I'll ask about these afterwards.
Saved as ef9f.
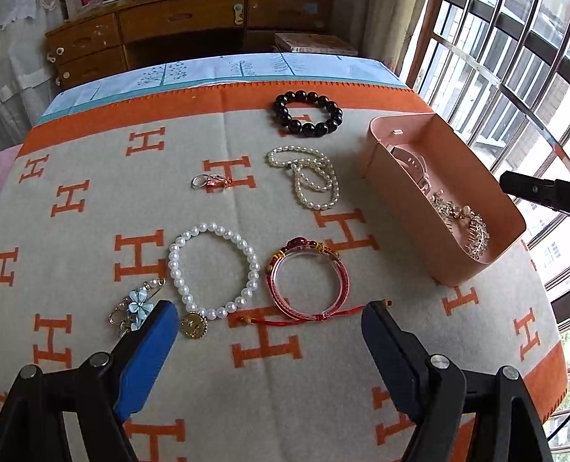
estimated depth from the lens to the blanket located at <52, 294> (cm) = 16.7
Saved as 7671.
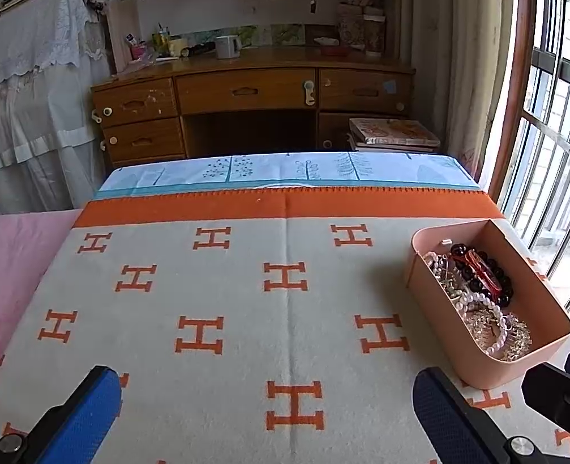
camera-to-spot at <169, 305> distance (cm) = 34.7
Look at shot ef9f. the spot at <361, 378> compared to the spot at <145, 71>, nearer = spot at <361, 378>
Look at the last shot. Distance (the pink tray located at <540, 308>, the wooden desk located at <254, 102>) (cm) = 110.0
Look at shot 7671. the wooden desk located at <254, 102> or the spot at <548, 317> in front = spot at <548, 317>
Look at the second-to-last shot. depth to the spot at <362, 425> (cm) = 14.8
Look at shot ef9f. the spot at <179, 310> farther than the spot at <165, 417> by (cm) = 4.2
